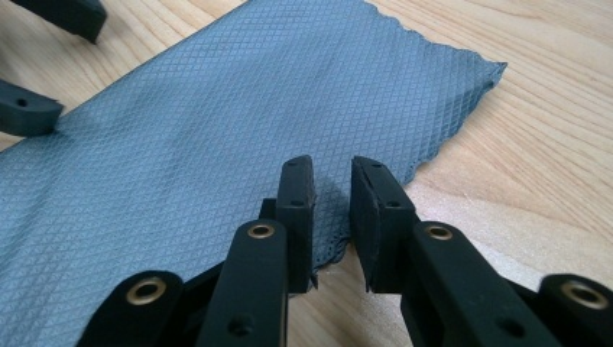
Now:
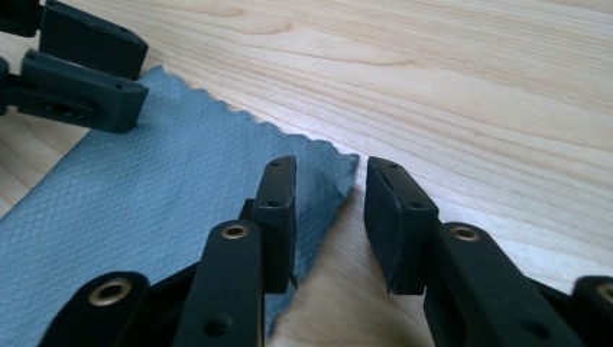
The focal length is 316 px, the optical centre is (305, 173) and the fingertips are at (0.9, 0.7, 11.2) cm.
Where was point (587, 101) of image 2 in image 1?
out of view
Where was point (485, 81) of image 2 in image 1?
[601, 44]
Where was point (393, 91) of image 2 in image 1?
[521, 35]
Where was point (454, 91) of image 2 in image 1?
[574, 46]
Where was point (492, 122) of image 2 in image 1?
[605, 73]
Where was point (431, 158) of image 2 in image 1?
[553, 88]
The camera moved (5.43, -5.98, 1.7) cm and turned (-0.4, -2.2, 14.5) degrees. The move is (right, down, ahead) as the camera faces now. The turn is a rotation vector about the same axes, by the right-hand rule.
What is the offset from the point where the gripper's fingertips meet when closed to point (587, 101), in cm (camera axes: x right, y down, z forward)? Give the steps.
Match in image 1: out of view, so can't triangulate
Estimated depth ≈ 11.6 cm
Right of the camera ≈ 10.5 cm
Down from the camera ≈ -2.7 cm
Offset = (right, down, depth) - fingertips = (10.5, -2.7, 11.6) - (0.9, 0.7, 11.2) = (9.6, -3.4, 0.4) cm
Between the fingers? no
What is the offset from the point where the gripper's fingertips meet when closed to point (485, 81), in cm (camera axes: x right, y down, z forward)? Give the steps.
Match in image 1: (601, 44)
Lens distortion: small
Corrected for the turn = (601, 44) rotated by (0.4, 2.2, -14.5) degrees = (581, -38)
Shift in y = -38 - 81 = -119 px
Pixels from centre = -38 - 173 = -211 px
Depth = (focal length * move down - pixels from centre * move ahead) / shift = (316 * (-5.98) - (-211) * 1.7) / (-119) = (-1889.68 - (-358.7)) / (-119) = -1530.98 / (-119) = 12.9 cm
Right of the camera = (x - centre x) * depth / focal length = (485 - 305) * 12.9 / 316 = 7.3 cm
Down from the camera = (y - centre y) * depth / focal length = (81 - 173) * 12.9 / 316 = -3.8 cm
Offset = (right, down, depth) - fingertips = (7.3, -3.8, 12.9) - (0.9, 0.7, 11.2) = (6.4, -4.5, 1.7) cm
Between the fingers? no
